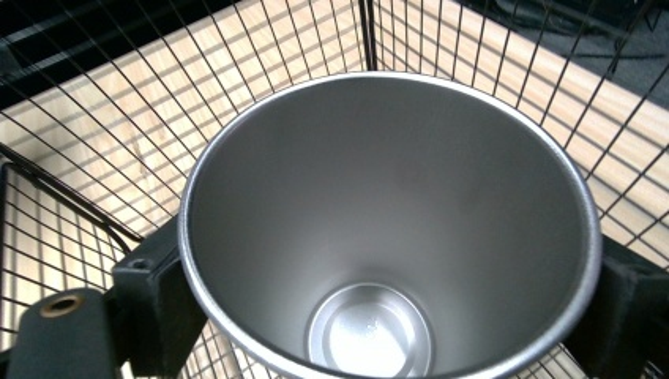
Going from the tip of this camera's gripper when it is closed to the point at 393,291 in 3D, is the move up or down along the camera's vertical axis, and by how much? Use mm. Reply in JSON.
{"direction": "down", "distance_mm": 35}

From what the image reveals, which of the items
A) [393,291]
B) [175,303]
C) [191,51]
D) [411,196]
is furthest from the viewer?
[191,51]

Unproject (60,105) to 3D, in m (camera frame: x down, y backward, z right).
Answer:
(-0.090, -0.365, -0.293)

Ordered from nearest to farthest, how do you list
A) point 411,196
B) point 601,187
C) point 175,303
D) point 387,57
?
1. point 175,303
2. point 411,196
3. point 601,187
4. point 387,57

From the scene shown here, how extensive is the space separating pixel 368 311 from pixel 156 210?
7.62 inches

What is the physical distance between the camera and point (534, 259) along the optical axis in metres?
0.078

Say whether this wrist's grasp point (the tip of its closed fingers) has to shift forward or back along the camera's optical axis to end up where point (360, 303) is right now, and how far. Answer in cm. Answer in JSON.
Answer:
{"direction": "forward", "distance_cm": 3.1}

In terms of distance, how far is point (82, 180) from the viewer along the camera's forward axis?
29.2 centimetres

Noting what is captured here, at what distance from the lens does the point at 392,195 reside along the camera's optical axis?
4.62 inches

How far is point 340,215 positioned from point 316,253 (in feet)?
0.056

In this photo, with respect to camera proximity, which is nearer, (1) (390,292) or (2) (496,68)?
(1) (390,292)

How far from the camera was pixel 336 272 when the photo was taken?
140 millimetres

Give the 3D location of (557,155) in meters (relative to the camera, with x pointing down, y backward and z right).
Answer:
(-0.007, -0.073, 0.048)

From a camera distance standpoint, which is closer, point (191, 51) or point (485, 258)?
point (485, 258)

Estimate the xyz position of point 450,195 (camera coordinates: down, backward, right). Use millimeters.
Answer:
(2, -100, 34)

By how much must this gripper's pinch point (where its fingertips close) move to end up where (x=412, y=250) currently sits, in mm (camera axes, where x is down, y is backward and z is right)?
(16, -13, 20)

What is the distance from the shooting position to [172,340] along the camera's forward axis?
0.225 feet

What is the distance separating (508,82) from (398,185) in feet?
0.747

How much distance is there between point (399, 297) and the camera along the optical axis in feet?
0.456

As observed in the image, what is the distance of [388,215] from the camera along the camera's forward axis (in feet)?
0.406

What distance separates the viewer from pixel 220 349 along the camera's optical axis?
0.629 feet

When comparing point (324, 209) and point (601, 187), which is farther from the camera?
point (601, 187)

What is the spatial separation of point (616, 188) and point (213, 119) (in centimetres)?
29.7

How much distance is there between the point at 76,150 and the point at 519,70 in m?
0.404

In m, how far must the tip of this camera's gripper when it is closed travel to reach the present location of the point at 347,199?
0.009

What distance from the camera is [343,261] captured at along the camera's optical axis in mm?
138
